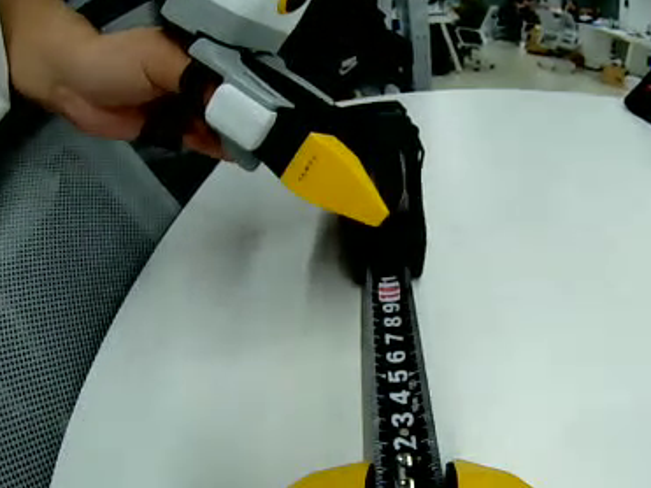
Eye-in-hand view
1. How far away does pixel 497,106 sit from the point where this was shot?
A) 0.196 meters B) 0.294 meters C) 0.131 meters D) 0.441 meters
D
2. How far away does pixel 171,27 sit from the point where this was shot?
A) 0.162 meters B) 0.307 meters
A
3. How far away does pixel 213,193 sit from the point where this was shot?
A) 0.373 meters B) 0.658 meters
A
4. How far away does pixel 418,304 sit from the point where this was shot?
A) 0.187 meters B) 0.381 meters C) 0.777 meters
A
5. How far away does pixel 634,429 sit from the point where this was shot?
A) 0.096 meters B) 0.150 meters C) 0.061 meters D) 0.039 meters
A
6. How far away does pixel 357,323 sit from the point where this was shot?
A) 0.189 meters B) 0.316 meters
A
